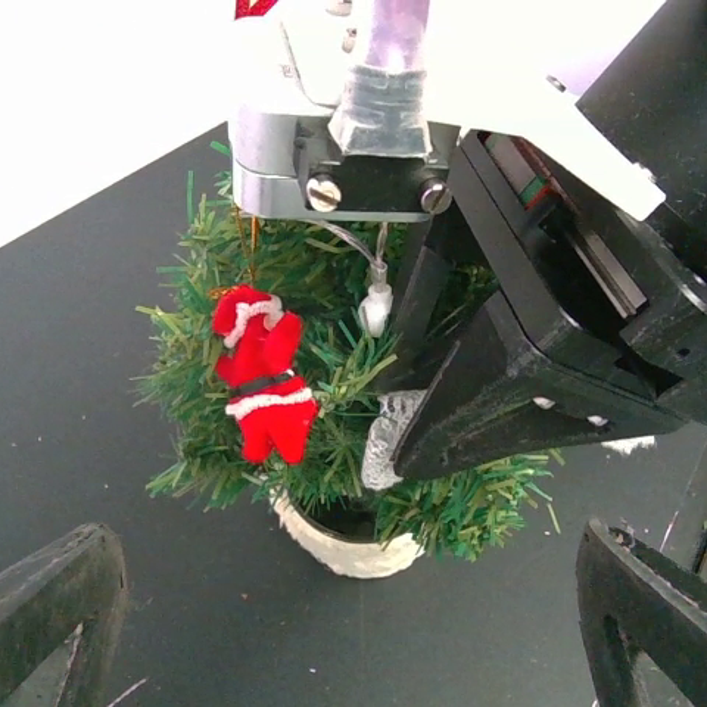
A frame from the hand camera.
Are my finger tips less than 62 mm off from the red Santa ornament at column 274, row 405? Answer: No.
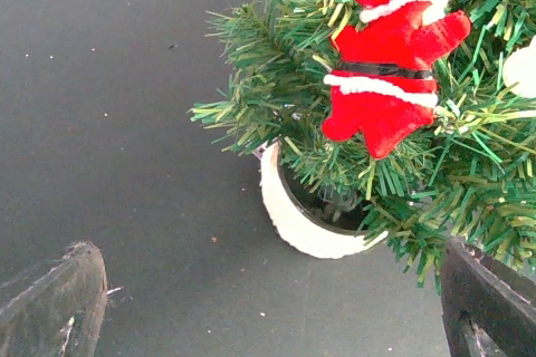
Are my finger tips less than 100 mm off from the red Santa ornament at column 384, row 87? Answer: Yes.
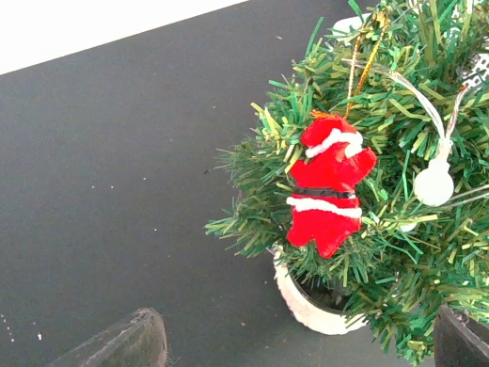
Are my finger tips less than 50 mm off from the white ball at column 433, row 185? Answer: No.
